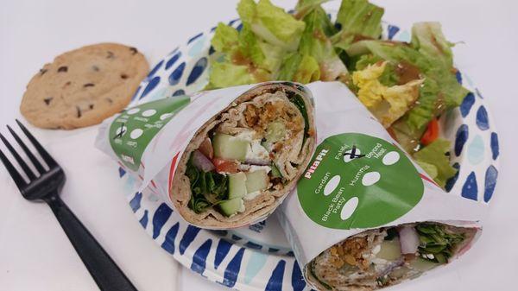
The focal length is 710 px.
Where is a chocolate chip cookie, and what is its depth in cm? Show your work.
Pixel: (84, 86)
Endpoints: (22, 112), (144, 59)
Size in pixels = √((144 − 22)² + (112 − 59)²) = 133 px
Real size ≈ 9.5 cm
Depth = focal length × real size / size in pixels = 710 × 9.5 / 133 = 50.7 cm
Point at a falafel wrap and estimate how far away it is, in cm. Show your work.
Pixel: (218, 149)
Endpoints: (103, 149), (313, 144)
Size in pixels = √((313 − 103)² + (149 − 144)²) = 210 px
Real size ≈ 11.0 cm
Depth = focal length × real size / size in pixels = 710 × 11.0 / 210 = 37.2 cm
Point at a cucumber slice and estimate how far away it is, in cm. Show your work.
Pixel: (230, 147)
Endpoints: (212, 142), (245, 152)
Size in pixels = √((245 − 212)² + (152 − 142)²) = 34 px
Real size ≈ 1.8 cm
Depth = focal length × real size / size in pixels = 710 × 1.8 / 34 = 37.6 cm
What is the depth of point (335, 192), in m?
0.356
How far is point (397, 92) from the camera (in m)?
0.442
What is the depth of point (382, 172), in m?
0.354
